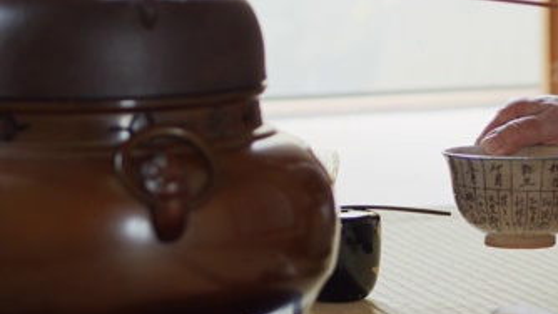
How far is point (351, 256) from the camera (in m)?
2.078
